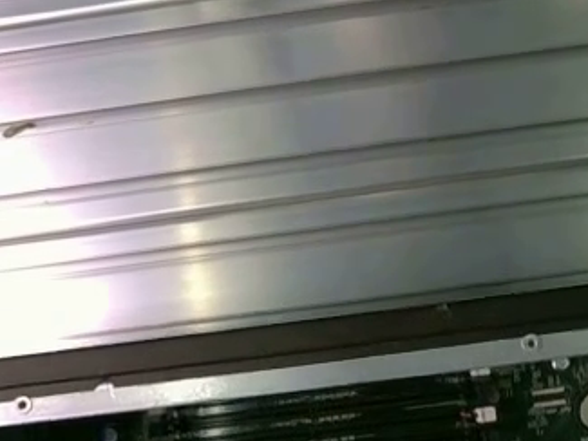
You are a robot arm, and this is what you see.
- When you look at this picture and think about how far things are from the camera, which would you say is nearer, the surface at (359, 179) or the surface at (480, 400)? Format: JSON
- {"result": "surface at (480, 400)"}
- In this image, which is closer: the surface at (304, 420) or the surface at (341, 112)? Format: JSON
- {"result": "surface at (304, 420)"}
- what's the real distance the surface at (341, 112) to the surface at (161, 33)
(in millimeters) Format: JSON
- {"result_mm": 109}
